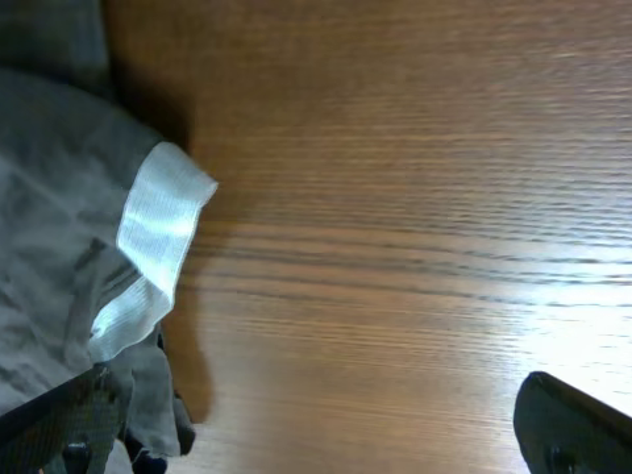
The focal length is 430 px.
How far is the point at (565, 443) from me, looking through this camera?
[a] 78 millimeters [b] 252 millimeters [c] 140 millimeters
a
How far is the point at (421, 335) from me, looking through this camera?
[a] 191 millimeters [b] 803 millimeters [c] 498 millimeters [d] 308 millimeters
a
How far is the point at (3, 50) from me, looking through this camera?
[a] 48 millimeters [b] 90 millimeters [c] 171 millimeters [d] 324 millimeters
c
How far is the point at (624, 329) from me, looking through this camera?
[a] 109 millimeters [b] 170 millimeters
b
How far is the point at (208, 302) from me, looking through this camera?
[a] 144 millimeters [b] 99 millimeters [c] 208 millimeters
c
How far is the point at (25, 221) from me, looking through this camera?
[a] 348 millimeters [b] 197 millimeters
b
